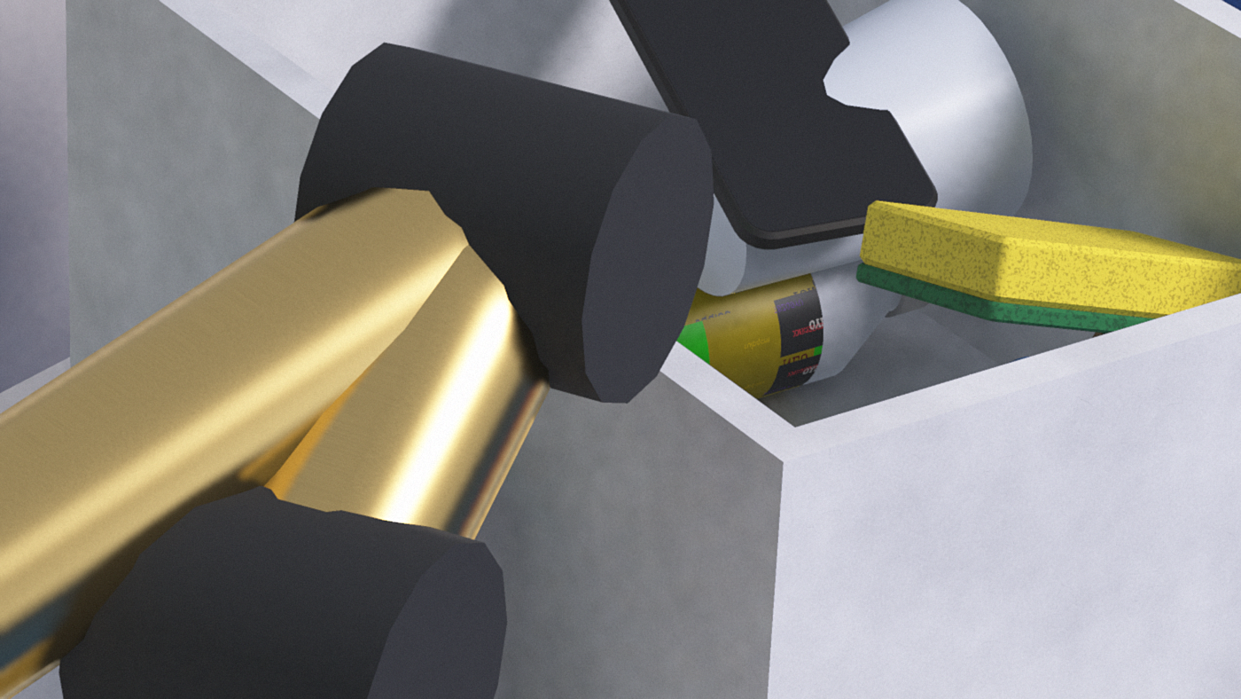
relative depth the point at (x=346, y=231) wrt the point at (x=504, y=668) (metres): -0.28
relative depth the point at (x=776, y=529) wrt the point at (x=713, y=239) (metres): -0.30
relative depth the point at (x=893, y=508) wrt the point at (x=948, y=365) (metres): -0.37
